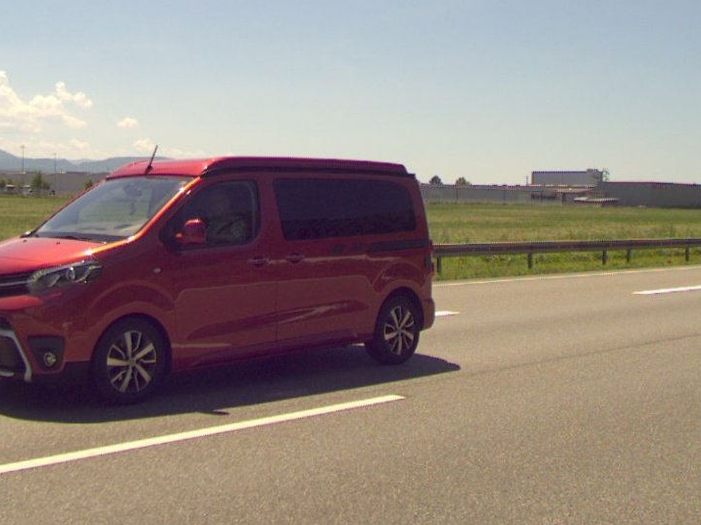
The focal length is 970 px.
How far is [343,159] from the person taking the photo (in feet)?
30.9

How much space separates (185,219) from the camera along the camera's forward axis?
795cm

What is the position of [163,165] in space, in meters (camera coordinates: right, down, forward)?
(-1.82, -0.90, 9.22)

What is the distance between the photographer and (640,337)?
39.5ft

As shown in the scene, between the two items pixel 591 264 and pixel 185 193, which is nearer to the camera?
pixel 185 193

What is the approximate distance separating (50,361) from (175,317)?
3.43 ft

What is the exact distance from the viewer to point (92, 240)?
7910mm

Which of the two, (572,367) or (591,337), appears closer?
(572,367)

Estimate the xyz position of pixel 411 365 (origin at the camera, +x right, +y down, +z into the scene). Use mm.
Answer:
(552, 940, 9510)

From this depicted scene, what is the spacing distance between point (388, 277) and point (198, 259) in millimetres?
2399

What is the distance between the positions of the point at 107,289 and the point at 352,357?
10.8 ft

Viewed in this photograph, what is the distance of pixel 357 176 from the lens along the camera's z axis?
31.3 ft

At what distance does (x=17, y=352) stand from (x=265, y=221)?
2.47 m

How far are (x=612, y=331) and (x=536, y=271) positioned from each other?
1240cm

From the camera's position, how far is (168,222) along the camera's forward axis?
801cm

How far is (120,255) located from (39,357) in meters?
1.10

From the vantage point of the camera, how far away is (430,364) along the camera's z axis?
9.70 metres

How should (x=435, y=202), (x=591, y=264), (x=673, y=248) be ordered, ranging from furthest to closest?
(x=673, y=248) → (x=591, y=264) → (x=435, y=202)

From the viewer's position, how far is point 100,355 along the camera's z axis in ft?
24.2

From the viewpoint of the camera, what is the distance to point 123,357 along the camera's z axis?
7412mm

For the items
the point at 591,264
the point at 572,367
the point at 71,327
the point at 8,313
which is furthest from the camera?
the point at 591,264

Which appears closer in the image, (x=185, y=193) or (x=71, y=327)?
(x=71, y=327)

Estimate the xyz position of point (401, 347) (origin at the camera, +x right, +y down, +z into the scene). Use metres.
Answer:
(0.48, 0.81, 9.96)
